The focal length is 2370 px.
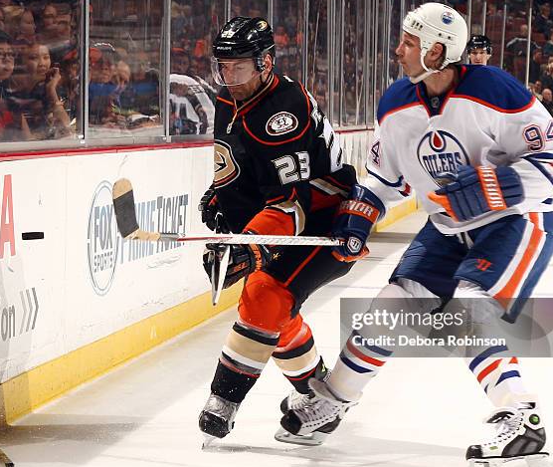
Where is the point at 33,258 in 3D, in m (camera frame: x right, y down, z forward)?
(-0.77, 0.08, 7.48)

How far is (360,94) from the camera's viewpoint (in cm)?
2043

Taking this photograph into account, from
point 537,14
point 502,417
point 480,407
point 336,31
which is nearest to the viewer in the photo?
point 502,417

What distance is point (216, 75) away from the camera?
21.4ft

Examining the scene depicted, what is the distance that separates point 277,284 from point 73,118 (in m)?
2.41

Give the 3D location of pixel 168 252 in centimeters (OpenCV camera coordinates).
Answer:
(-47, 8, 1024)

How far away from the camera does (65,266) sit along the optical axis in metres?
7.99

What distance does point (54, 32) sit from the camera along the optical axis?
329 inches

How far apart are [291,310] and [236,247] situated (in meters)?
0.24

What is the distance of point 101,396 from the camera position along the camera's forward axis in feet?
26.0

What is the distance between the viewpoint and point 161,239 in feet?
20.7

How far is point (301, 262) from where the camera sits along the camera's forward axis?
656 centimetres

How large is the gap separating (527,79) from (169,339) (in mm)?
24326

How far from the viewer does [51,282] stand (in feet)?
25.5

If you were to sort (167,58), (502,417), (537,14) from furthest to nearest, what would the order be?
1. (537,14)
2. (167,58)
3. (502,417)

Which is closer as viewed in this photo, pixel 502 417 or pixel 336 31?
pixel 502 417

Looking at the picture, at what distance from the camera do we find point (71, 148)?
27.5 feet

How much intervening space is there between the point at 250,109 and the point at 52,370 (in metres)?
1.63

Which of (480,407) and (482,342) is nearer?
(482,342)

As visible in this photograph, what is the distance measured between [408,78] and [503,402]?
89cm

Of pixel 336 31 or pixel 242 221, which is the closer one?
pixel 242 221

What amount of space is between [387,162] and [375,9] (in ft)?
49.4

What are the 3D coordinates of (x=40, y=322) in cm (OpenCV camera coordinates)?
(-76, 28, 760)
